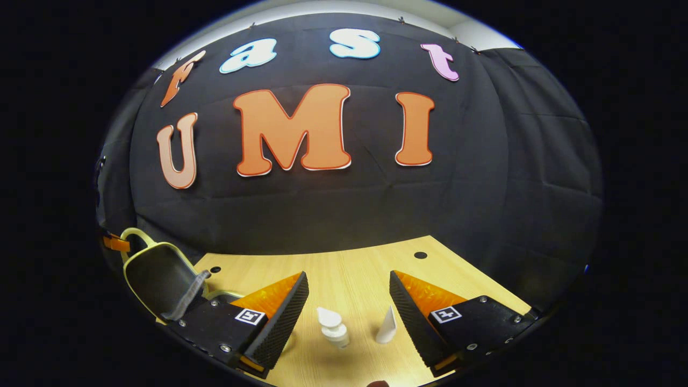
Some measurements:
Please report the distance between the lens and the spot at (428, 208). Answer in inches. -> It's 25.9 in away.
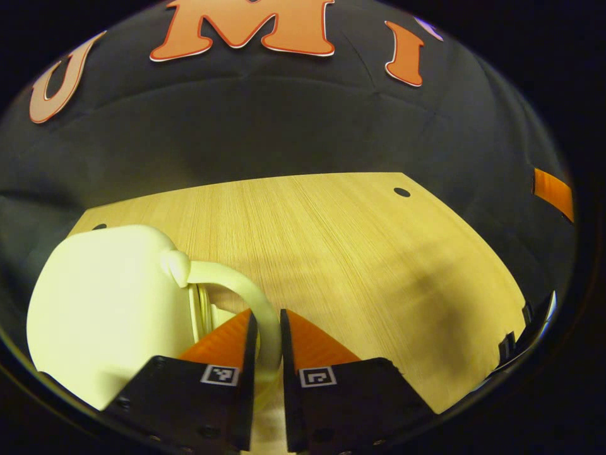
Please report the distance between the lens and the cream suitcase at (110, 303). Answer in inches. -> It's 3.2 in away.
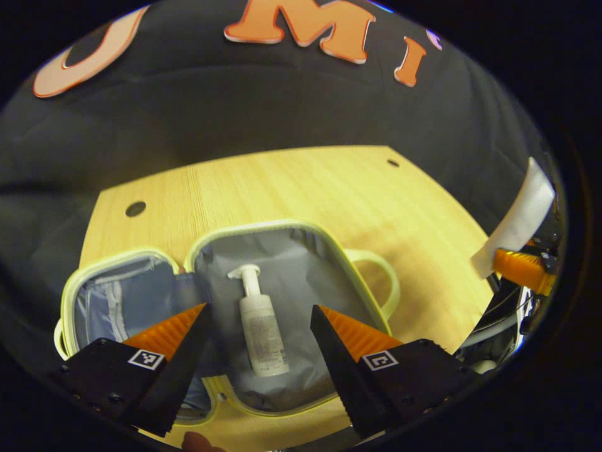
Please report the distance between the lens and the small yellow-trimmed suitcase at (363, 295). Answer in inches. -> It's 10.0 in away.
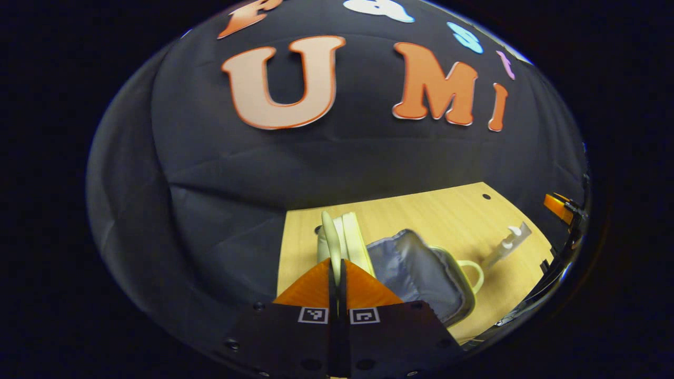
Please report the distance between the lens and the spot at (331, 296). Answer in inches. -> It's 3.2 in away.
